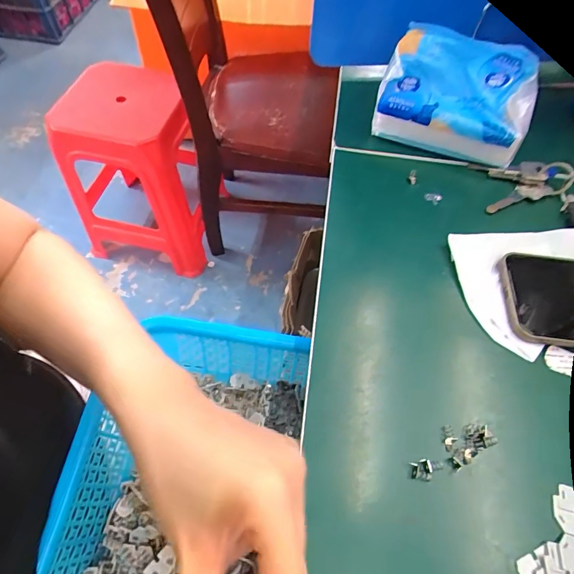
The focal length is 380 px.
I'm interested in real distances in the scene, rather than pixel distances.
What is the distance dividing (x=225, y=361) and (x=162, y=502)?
0.20m

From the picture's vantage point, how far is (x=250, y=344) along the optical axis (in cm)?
34.3

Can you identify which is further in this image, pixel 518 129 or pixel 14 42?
pixel 14 42

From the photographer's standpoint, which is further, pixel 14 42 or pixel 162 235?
pixel 14 42

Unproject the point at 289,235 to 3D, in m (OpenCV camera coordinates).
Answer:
(0.007, -0.156, 1.156)

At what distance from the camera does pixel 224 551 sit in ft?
0.54

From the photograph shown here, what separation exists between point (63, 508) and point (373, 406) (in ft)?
0.76

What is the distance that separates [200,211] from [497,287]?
85.3cm

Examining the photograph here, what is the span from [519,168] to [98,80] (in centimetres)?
91.8

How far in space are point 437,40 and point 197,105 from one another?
0.51 metres

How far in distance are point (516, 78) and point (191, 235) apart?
86.6 cm

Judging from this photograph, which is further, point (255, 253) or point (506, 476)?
point (255, 253)

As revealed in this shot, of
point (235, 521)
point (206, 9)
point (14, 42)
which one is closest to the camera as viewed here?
point (235, 521)

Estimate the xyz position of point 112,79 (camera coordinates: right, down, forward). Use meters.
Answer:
(-0.411, -0.488, 0.895)

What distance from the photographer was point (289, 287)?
2.334 ft

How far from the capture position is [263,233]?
116.2 centimetres

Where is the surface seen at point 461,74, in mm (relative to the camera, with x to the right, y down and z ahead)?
(163, -197, 354)

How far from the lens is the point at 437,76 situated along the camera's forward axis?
0.36 metres

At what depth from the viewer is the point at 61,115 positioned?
2.765ft

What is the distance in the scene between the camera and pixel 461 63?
1.165ft

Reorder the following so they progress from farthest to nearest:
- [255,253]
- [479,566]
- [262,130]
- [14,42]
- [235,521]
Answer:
[14,42], [255,253], [262,130], [479,566], [235,521]

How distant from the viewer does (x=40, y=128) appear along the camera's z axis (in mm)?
1527

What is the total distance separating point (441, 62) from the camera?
35.3 centimetres
